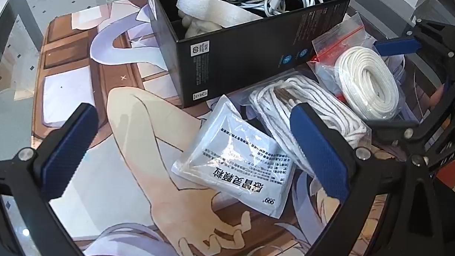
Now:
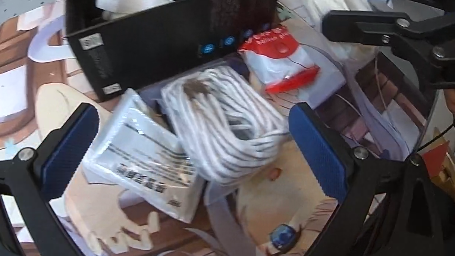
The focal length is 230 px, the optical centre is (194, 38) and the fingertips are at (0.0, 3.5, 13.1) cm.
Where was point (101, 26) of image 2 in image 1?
[210, 34]
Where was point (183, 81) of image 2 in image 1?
[271, 89]
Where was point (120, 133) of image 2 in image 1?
[216, 138]
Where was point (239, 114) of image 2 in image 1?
[325, 117]
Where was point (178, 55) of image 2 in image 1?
[262, 64]
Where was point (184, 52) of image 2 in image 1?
[268, 62]
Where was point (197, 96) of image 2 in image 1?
[289, 102]
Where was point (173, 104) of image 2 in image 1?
[267, 109]
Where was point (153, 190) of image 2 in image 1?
[249, 191]
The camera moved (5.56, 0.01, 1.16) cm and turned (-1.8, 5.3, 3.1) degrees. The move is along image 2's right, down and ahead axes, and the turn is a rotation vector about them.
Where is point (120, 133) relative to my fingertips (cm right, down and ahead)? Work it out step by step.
Same point in image 1: (216, 138)
Lens distortion: too large to triangulate
Depth by eye ≈ 14.3 cm
Right of the camera ≈ -5.2 cm
Down from the camera ≈ 6.6 cm
From the fingertips = (right, down, depth) - fingertips = (-5.2, 6.6, 14.3) - (0.0, 3.5, 13.1) = (-5.2, 3.1, 1.2) cm
If I closed now, would that point be between the fingertips? no
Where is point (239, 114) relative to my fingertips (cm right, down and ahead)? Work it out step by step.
Same point in image 1: (325, 117)
Lens distortion: too large to triangulate
Depth by eye ≈ 12.6 cm
Right of the camera ≈ 2.6 cm
Down from the camera ≈ 4.5 cm
From the fingertips = (right, down, depth) - fingertips = (2.6, 4.5, 12.6) - (0.0, 3.5, 13.1) = (2.6, 1.0, -0.5) cm
If I closed now, would that point be between the fingertips? maybe
